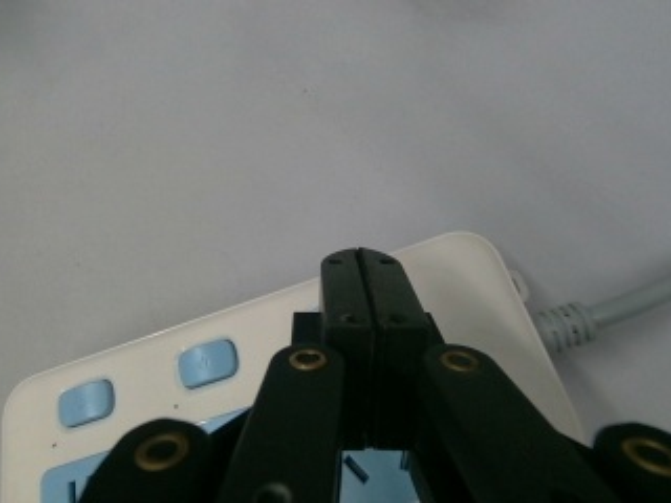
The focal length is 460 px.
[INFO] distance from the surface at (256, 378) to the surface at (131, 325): 7.6cm
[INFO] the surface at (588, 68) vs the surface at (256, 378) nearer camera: the surface at (256, 378)
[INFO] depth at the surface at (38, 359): 18.1cm
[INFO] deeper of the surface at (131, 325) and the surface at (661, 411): the surface at (131, 325)
